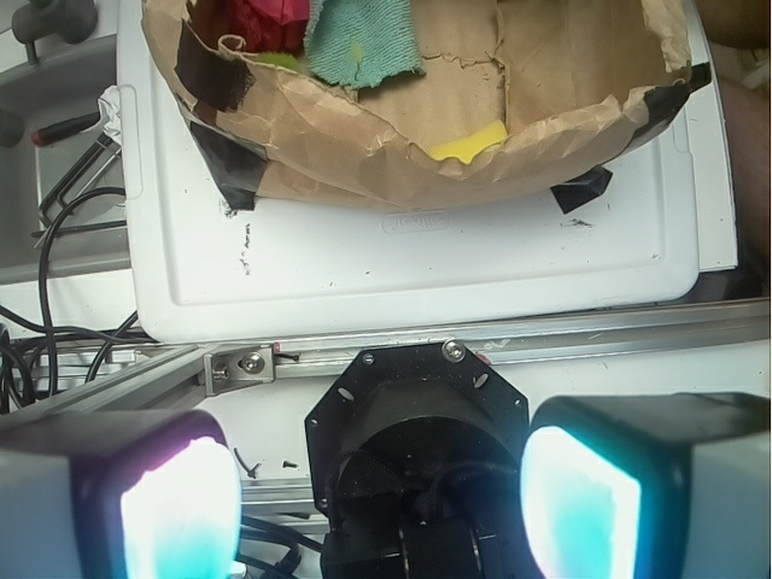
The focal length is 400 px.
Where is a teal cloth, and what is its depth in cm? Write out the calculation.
Location: (361, 42)
Endpoints: (304, 45), (416, 45)
Size in the image = 416 - 304 = 112 px
Real size: about 7.3 cm
Depth = focal length * real size / size in the image = 400 * 7.3 / 112 = 26.1 cm
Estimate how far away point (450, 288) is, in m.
0.286
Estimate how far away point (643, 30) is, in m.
0.176
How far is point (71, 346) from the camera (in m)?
0.328
